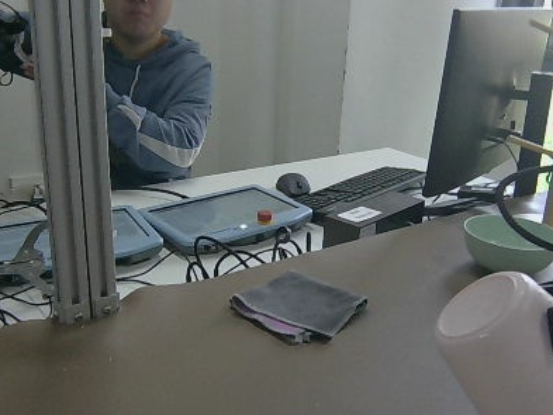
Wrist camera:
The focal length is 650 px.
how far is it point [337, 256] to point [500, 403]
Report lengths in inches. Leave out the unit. 24.8
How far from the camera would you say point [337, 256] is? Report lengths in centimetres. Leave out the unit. 94.0
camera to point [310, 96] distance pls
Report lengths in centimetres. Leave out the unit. 269.0
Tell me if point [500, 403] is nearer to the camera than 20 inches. Yes.
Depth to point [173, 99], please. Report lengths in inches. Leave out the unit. 63.6
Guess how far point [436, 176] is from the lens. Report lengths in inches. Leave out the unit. 44.1
